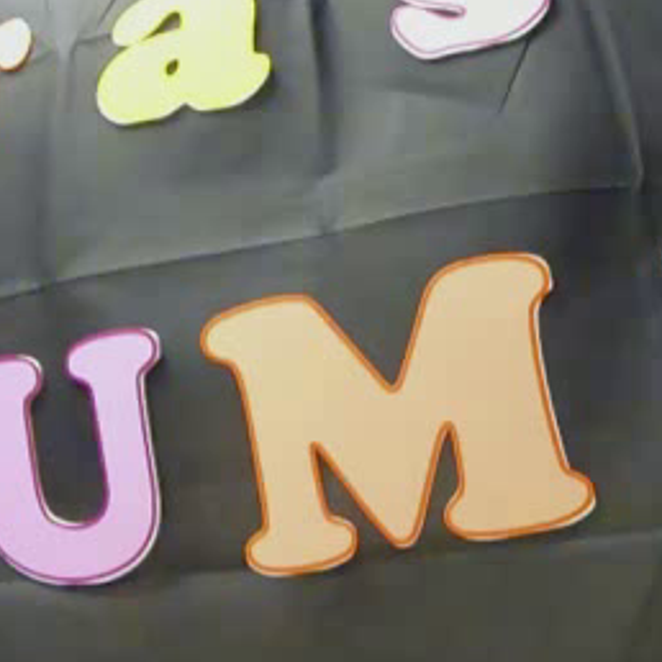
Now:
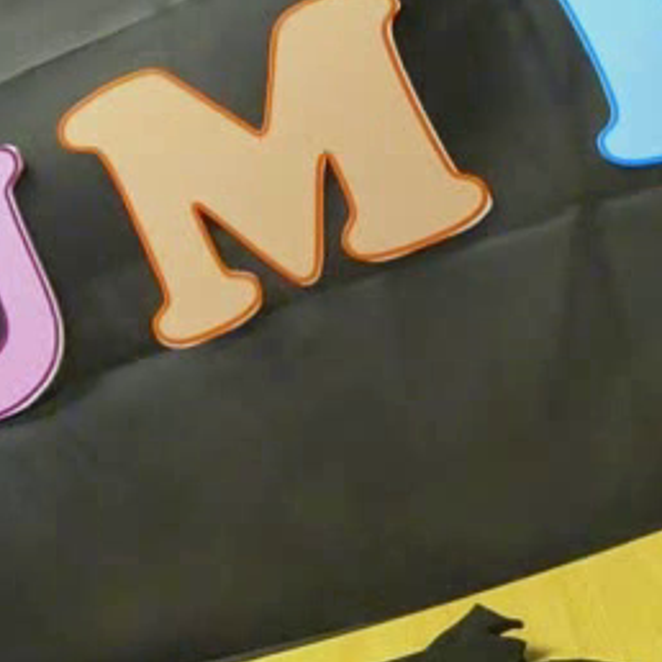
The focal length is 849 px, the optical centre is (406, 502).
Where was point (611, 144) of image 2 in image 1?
out of view
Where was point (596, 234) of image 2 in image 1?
out of view
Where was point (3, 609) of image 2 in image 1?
out of view
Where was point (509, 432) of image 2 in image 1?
out of view
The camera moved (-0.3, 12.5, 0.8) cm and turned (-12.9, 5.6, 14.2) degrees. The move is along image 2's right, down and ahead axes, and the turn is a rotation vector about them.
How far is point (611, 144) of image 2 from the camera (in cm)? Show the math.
In image 1: out of view, so can't triangulate
Depth ≈ 80.3 cm
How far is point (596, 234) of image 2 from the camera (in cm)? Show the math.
In image 1: out of view, so can't triangulate
Depth ≈ 82.8 cm
